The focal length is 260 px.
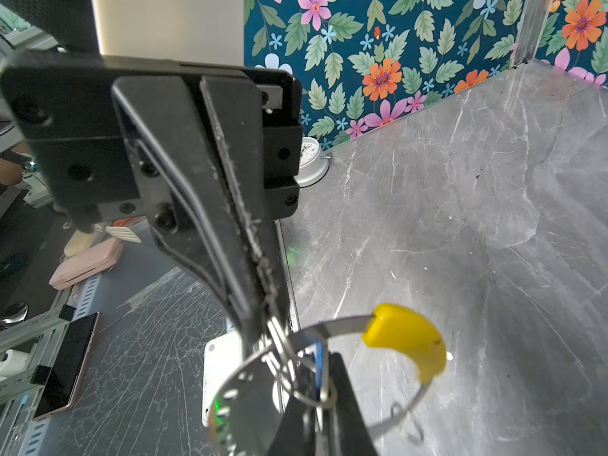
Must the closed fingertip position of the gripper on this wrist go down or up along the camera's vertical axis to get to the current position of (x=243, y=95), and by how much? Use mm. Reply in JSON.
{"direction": "up", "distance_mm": 91}

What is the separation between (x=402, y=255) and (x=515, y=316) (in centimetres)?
16.6

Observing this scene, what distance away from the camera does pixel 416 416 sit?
31.0 centimetres

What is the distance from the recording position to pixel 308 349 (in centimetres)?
8.2

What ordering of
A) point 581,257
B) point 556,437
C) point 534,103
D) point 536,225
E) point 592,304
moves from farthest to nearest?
point 534,103, point 536,225, point 581,257, point 592,304, point 556,437

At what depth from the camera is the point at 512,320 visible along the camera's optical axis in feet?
1.07

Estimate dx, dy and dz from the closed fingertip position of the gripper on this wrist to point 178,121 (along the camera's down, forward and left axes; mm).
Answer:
(-77, -20, 41)

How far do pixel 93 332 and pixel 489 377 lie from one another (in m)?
0.69

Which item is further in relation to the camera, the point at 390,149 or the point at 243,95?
the point at 390,149

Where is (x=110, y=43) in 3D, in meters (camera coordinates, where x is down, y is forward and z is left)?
(-0.059, 0.091, 0.066)

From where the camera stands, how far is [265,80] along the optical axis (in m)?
0.12

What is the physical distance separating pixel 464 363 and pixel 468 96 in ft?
1.90

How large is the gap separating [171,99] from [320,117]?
0.64 meters

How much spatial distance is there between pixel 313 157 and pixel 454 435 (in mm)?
495

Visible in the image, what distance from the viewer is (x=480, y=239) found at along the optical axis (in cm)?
39.5

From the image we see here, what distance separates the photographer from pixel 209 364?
406 millimetres

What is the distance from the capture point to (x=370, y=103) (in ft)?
2.18

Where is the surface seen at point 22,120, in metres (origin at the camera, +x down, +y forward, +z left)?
(-0.029, 0.078, 0.080)

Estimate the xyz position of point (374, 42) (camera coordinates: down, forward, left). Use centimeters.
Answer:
(-40.1, 56.7, -16.4)

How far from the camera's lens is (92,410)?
46.4 centimetres

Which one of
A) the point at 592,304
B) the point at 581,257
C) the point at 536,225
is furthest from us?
the point at 536,225

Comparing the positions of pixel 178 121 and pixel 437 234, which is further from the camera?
pixel 437 234

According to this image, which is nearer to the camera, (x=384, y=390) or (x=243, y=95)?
(x=243, y=95)

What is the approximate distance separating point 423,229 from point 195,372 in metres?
0.44

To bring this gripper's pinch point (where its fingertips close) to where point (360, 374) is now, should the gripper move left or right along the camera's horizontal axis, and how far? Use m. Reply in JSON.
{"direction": "right", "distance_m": 0.074}

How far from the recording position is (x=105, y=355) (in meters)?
0.52

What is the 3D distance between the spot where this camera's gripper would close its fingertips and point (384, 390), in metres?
0.30
